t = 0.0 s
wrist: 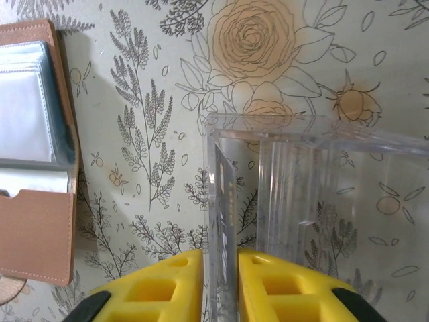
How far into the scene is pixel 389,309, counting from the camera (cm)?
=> 13.2 cm
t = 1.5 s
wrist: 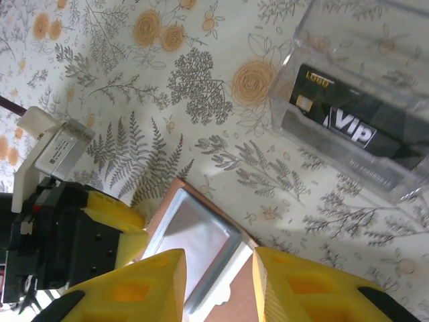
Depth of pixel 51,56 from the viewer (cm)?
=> 36.9 cm
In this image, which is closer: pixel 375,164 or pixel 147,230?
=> pixel 375,164
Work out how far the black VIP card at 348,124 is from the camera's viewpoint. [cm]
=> 16.2 cm
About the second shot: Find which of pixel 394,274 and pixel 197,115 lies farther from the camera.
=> pixel 197,115
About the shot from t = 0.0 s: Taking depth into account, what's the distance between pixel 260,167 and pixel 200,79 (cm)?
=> 5.4 cm
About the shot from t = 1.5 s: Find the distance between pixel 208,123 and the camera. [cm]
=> 24.4 cm
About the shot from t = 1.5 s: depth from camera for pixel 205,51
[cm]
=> 25.0 cm
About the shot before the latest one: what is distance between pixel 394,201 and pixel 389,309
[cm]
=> 5.9 cm
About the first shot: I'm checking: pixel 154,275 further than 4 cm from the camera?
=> yes
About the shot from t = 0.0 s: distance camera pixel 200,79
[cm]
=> 13.2 cm
